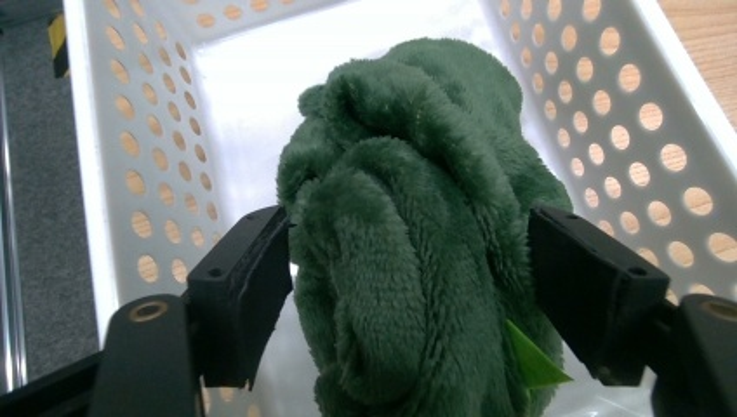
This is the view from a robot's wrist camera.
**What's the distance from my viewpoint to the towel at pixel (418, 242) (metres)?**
Its depth is about 0.081 m.

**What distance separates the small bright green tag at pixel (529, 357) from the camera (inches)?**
Roughly 3.1 in.

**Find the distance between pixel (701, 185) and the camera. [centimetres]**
The camera is 10.5 cm from pixel (701, 185).

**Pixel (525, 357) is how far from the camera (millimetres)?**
It's 82 mm away.

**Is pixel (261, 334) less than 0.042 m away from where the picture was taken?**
no

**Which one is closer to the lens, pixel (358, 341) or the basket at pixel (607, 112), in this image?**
Pixel (358, 341), by the look of it.

